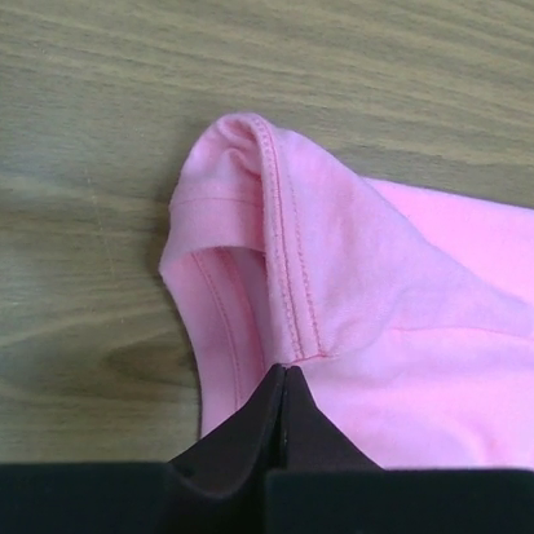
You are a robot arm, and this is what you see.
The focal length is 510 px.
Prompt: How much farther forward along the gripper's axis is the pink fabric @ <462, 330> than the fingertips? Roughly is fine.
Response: ~4 centimeters

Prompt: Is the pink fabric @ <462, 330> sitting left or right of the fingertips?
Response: right

